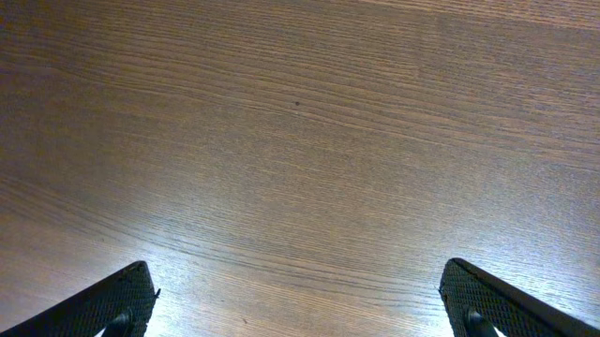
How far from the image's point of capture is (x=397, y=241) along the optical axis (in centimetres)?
28.8

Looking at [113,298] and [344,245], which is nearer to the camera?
[113,298]

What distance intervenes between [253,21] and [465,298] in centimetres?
26.6

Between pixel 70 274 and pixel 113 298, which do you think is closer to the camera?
pixel 113 298

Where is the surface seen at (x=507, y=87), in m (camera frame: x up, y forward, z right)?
(0.067, 0.248, 0.170)

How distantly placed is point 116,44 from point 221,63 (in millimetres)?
110

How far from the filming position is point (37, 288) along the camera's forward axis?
374mm

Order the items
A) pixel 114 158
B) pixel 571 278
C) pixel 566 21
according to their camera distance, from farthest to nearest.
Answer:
pixel 114 158
pixel 571 278
pixel 566 21

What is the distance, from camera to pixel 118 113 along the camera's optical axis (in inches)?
12.19

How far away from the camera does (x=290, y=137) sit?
28.6 centimetres

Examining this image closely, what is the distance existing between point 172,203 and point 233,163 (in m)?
0.083

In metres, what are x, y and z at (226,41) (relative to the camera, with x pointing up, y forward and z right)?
(0.117, 0.278, -0.069)

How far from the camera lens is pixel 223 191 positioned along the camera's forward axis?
30.7cm

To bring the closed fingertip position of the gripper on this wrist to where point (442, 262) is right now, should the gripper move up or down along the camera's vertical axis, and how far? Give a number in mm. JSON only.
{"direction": "down", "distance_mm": 54}

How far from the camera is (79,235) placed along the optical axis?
34.8 centimetres

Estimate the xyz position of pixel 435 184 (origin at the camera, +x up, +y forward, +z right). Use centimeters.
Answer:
(-1.4, 27.3, 12.1)

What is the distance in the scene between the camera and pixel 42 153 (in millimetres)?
334

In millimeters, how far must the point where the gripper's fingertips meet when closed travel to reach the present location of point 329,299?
240

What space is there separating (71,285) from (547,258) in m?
0.510

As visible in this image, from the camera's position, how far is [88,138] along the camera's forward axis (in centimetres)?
32.1

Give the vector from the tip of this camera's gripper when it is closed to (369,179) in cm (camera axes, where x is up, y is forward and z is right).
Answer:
(2.5, 18.6, 6.4)

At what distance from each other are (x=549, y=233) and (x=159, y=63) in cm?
39.0

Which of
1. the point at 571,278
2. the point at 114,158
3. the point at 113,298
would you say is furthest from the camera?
the point at 114,158

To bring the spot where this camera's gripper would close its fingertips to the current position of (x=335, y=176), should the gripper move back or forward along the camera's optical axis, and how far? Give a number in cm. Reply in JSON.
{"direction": "forward", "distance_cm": 19.0}

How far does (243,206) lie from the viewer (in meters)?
0.307

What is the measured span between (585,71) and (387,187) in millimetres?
177
